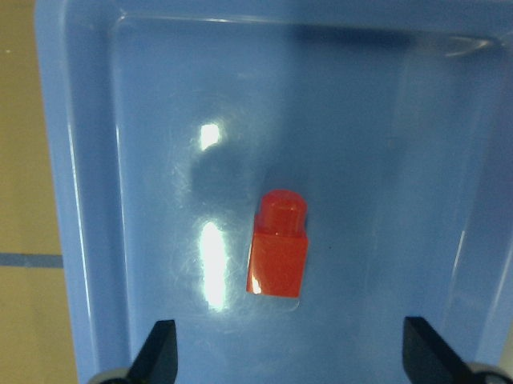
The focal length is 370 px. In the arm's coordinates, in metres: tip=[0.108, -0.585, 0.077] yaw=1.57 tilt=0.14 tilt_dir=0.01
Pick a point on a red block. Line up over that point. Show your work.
Red block: pixel (277, 252)
Going straight down, the gripper lands at: (281, 273)
Gap right in the image ≈ -0.002 m
Gap up in the image ≈ 0.013 m
Image right, in the arm's axes = (cos(yaw), sin(yaw)) = (cos(1.57), sin(1.57)) = (0.001, 1.000)
Image up, in the arm's axes = (-sin(yaw), cos(yaw)) = (-1.000, 0.001)
Move = gap right × image right + gap up × image up = -0.002 × (0.001, 1.000) + 0.013 × (-1.000, 0.001) = (-0.013, -0.002) m
Goal = tip + move = (0.108, -0.585) + (-0.013, -0.002) = (0.095, -0.587) m
Length of the move = √((-0.013)² + (-0.002)²) = 0.013 m
Already lined up (within 0.02 m)? 0.013 < 0.02, so yes
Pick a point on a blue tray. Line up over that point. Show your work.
Blue tray: pixel (73, 199)
Going straight down, the gripper lands at: (281, 273)
Gap right in the image ≈ -0.111 m
Gap up in the image ≈ 0.045 m
Image right, in the arm's axes = (cos(yaw), sin(yaw)) = (cos(1.57), sin(1.57)) = (0.001, 1.000)
Image up, in the arm's axes = (-sin(yaw), cos(yaw)) = (-1.000, 0.001)
Move = gap right × image right + gap up × image up = -0.111 × (0.001, 1.000) + 0.045 × (-1.000, 0.001) = (-0.045, -0.111) m
Goal = tip + move = (0.108, -0.585) + (-0.045, -0.111) = (0.063, -0.696) m
Length of the move = √((-0.045)² + (-0.111)²) = 0.120 m
Already lined up (within 0.02 m)? 0.120 ≥ 0.02, so no
